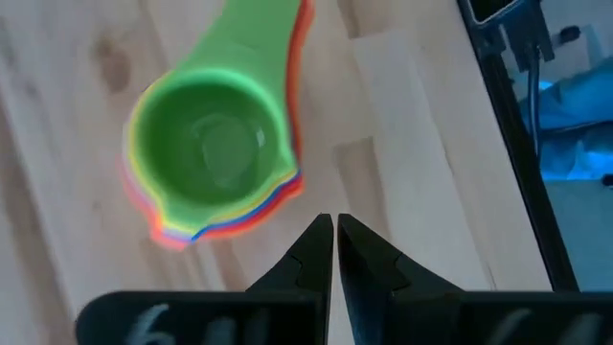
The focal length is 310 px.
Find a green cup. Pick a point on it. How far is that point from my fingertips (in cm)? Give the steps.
Where the fingertips would meet: pixel (337, 229), depth ~ 11.0 cm
Green cup: pixel (212, 156), depth ~ 15.2 cm
Ahead = object depth - fingertip depth = 15.2 - 11.0 = 4.2 cm
Right of the fingertips ~ -5.7 cm
Down from the fingertips ~ -2.8 cm
Straight-line distance = sqrt(ahead**2 + right**2 + down**2) = sqrt(4.2**2 + (-5.7)**2 + (-2.8)**2) = 7.6 cm
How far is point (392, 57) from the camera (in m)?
0.228
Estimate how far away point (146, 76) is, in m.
0.198
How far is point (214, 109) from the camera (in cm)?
15.3
